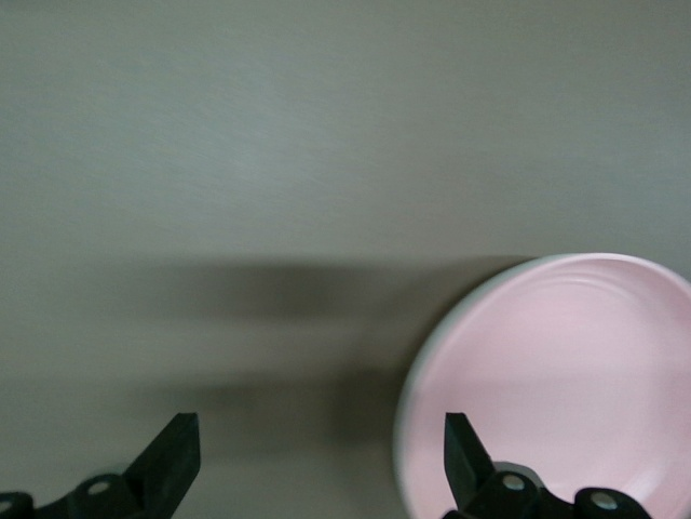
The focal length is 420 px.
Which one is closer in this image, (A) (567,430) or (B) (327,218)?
(B) (327,218)

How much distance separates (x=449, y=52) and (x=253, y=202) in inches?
5.07

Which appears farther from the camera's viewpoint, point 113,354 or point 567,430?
point 567,430

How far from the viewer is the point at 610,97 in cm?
23.6

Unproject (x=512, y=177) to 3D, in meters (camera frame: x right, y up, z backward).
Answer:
(0.091, 0.048, -0.232)

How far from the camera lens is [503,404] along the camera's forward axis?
0.241 m

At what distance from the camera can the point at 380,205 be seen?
22.2cm

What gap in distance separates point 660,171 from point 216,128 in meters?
0.255

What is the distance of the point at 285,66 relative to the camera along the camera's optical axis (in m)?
0.205

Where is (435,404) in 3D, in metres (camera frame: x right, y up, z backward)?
(0.047, -0.077, -0.228)

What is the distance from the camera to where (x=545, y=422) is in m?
0.248

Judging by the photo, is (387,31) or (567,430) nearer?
(387,31)

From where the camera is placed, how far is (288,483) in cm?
23.2

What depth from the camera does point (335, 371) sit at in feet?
0.751

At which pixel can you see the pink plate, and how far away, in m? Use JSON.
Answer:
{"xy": [561, 378], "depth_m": 0.246}

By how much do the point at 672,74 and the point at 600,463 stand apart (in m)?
0.236

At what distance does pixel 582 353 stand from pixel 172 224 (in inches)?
9.41

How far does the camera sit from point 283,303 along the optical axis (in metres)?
0.219
